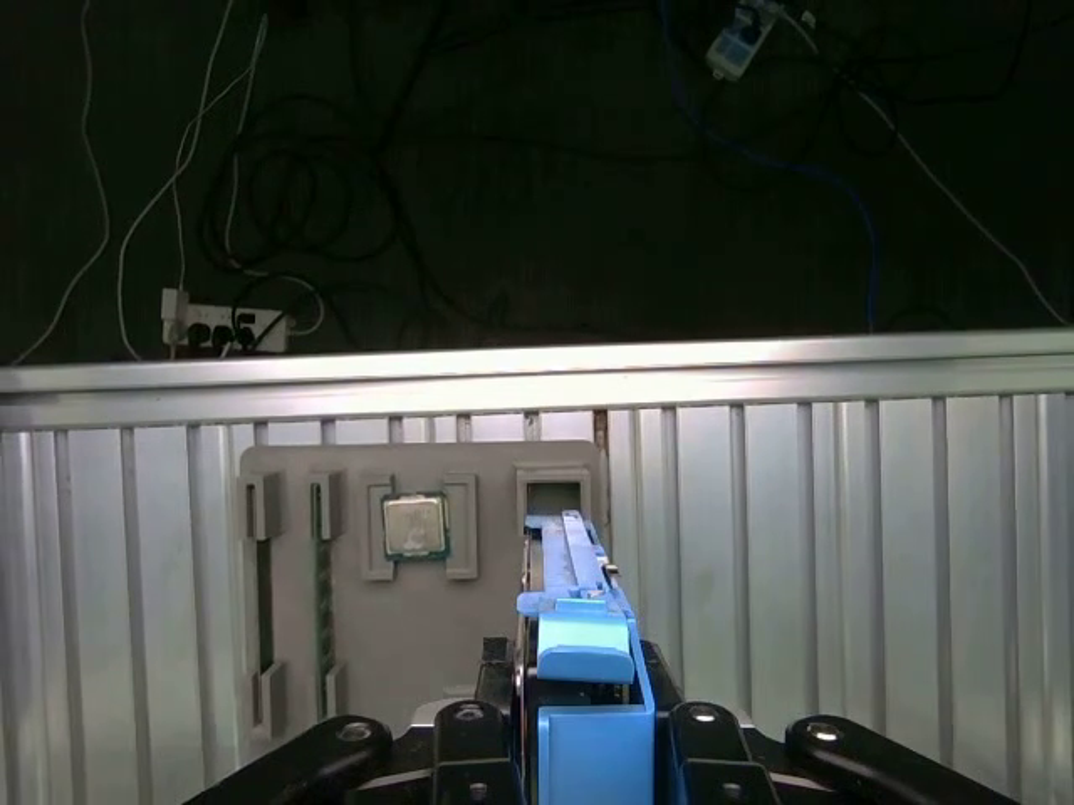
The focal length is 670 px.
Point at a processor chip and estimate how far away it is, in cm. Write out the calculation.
Position in the image: (415, 519)
Endpoints: (414, 494), (417, 558)
Apparent size = sqrt((417 - 414)^2 + (558 - 494)^2) = 64 px
Actual size: about 3.5 cm
Distance from the camera = focal length * actual size / apparent size = 670 * 3.5 / 64 = 36.6 cm
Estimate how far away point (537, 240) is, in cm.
120.3
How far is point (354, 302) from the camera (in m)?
1.20
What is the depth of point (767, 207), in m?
1.21
